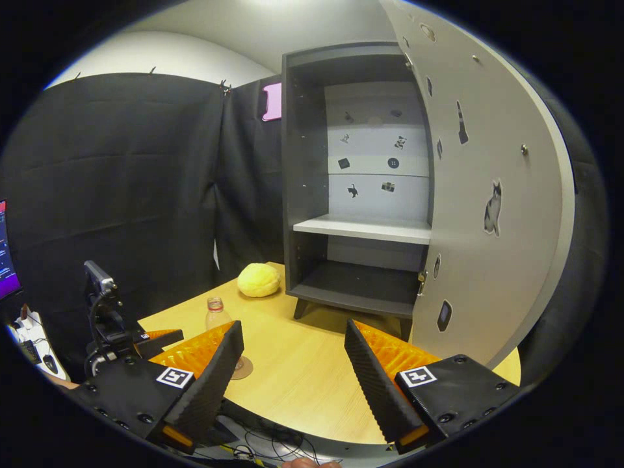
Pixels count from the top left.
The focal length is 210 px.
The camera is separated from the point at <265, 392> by 12.2 inches.
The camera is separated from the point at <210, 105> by 35.3 inches.
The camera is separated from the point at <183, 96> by 29.2 inches.
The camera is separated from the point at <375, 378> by 2.9 inches.
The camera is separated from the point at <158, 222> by 33.7 inches.
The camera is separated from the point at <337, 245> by 27.0 inches.
